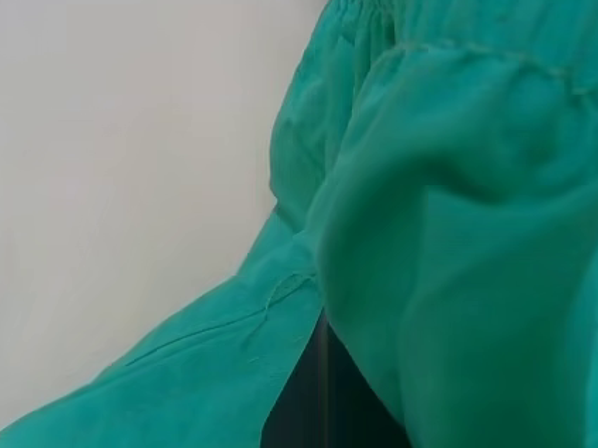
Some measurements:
please estimate depth for the spot at pixel <62, 420>
[1] 275 mm
[2] 145 mm
[3] 524 mm
=> [2] 145 mm
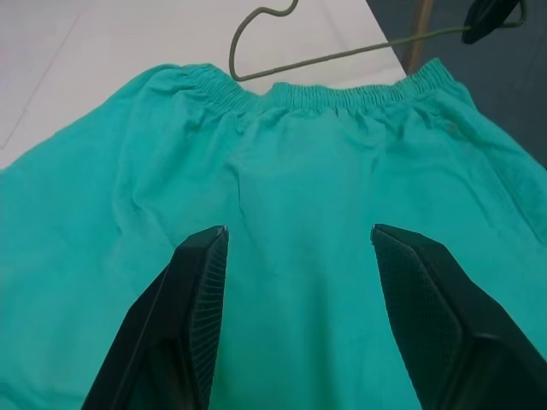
please estimate depth for the spot at pixel <185, 254>
[1] 79 mm
[2] 151 mm
=> [1] 79 mm
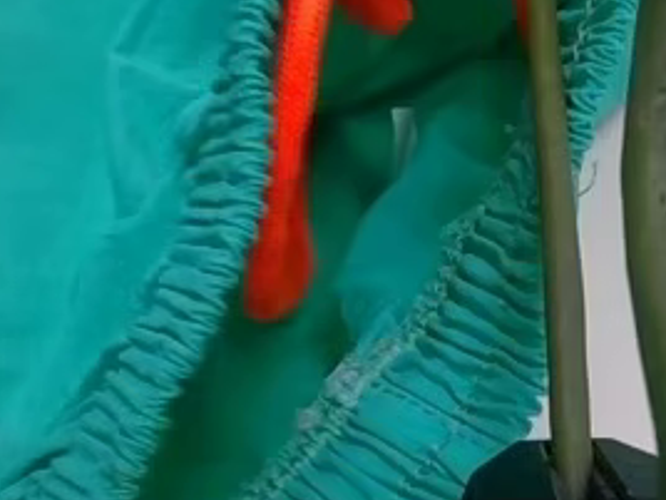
please estimate depth for the spot at pixel <458, 366>
[1] 19 mm
[2] 32 mm
[3] 97 mm
[4] 56 mm
=> [3] 97 mm
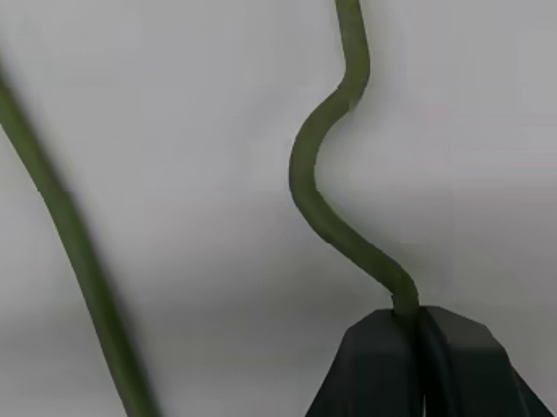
please estimate depth for the spot at pixel <275, 68>
[1] 279 mm
[2] 115 mm
[3] 179 mm
[4] 73 mm
=> [2] 115 mm
